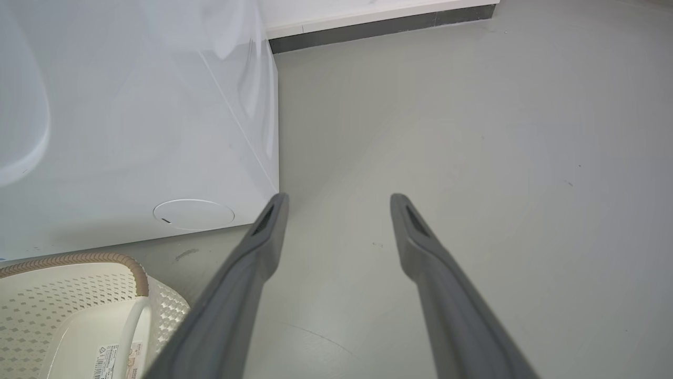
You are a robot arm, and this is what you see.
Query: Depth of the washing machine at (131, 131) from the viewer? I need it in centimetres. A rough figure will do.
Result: It's roughly 25 centimetres from the lens.
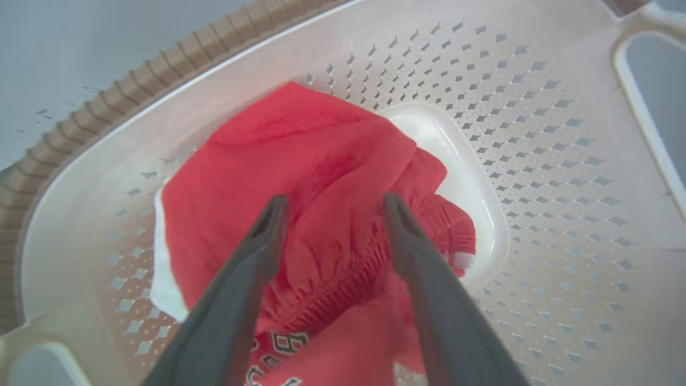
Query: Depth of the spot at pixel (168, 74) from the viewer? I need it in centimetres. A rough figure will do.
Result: It's roughly 10 centimetres from the lens.
